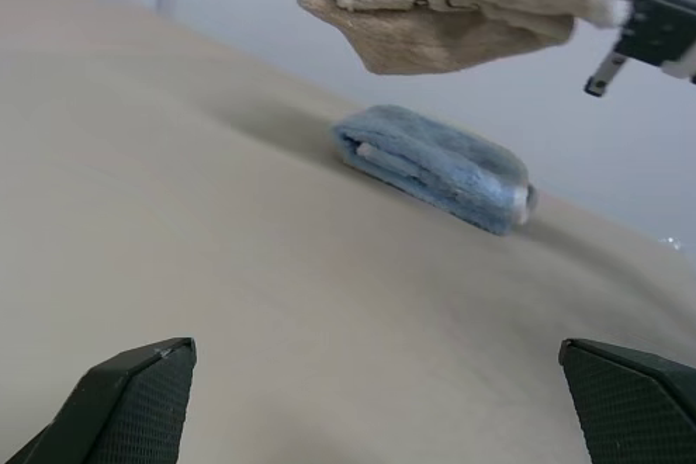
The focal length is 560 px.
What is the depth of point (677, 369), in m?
0.077
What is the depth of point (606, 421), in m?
0.088
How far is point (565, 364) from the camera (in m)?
0.103
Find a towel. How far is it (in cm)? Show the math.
Pixel: (446, 14)
Opposite edges: (326, 23), (620, 23)
Apparent size = 620 - 326 = 294 px
Real size ≈ 14.5 cm
Distance = focal length · real size / apparent size = 560 · 14.5 / 294 = 27.6 cm
